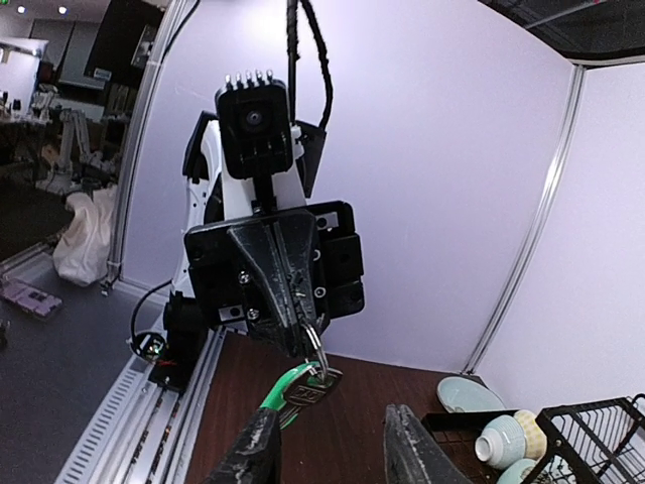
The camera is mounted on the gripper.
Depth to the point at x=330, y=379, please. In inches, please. 4.6 in, roughly.
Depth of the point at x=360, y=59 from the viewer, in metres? It's about 0.665 m away.
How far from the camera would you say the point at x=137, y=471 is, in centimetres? Approximately 33.1 cm.
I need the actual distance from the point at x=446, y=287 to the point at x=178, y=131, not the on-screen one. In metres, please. Best guess: 0.749 m.
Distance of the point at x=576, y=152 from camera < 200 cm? yes
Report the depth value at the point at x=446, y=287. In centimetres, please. Roughly 84.4 cm.
